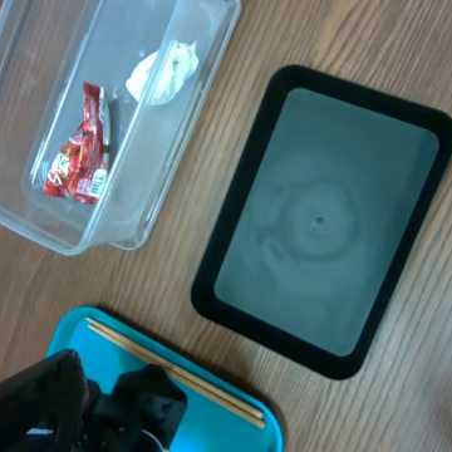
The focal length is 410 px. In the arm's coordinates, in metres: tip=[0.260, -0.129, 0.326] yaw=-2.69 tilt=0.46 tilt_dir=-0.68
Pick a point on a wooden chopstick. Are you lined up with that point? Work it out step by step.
Wooden chopstick: at (236, 406)
Going straight down, the gripper lands at: (345, 253)
Gap right in the image ≈ -0.117 m
Gap up in the image ≈ -0.170 m
Image right, in the arm's axes = (cos(yaw), sin(yaw)) = (cos(-2.69), sin(-2.69)) = (-0.900, -0.436)
Image up, in the arm's axes = (-sin(yaw), cos(yaw)) = (0.436, -0.900)
Move = gap right × image right + gap up × image up = -0.117 × (-0.900, -0.436) + (-0.170) × (0.436, -0.900) = (0.031, 0.204) m
Target = tip + move = (0.260, -0.129) + (0.031, 0.204) = (0.291, 0.075) m
Length of the move = √(0.031² + 0.204²) = 0.206 m
Lined up (within 0.02 m)? 0.206 ≥ 0.02, so no
